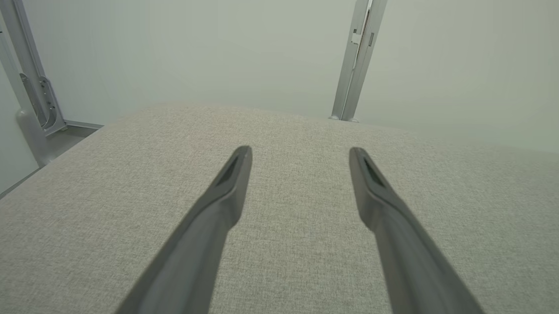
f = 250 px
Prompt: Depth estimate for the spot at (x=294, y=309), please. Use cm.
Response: 18.6 cm from the camera.

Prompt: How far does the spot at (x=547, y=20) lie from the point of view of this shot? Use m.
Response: I'd estimate 0.541 m.

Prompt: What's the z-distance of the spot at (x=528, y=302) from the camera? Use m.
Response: Approximately 0.194 m.

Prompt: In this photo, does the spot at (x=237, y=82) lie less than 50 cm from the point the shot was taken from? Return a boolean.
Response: false

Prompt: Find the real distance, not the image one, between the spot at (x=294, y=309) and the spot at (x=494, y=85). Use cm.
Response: About 84.2 cm, straight-line.

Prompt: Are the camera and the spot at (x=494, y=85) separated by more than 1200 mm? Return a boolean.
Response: false

